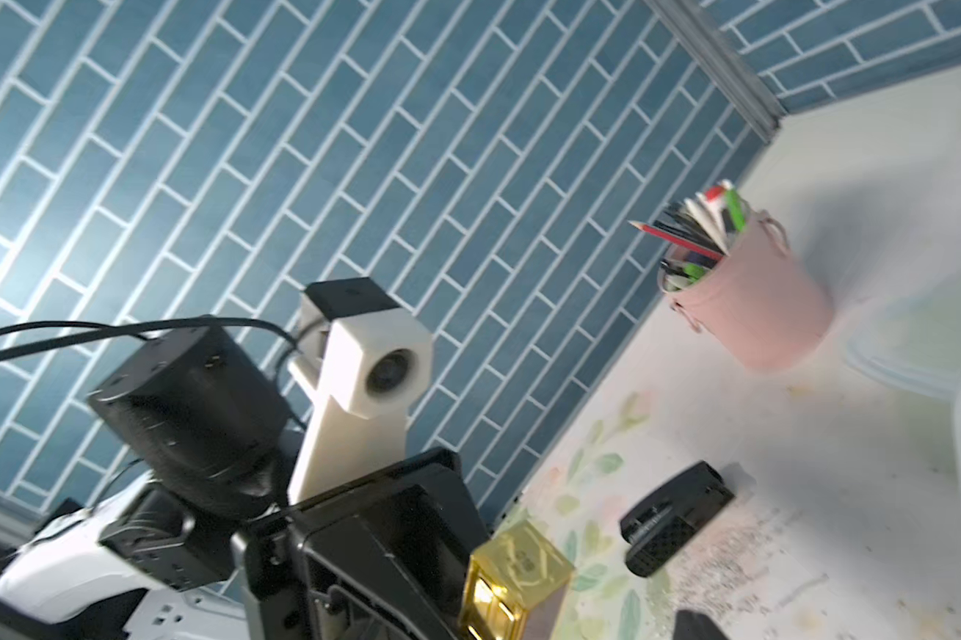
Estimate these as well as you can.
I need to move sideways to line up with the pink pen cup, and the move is 192 mm to the right.
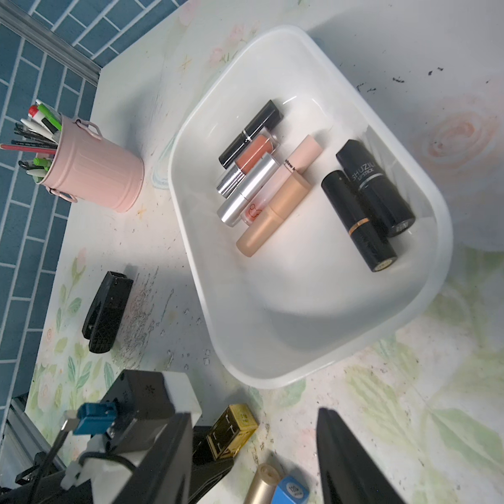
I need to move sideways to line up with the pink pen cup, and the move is 212 mm to the left.
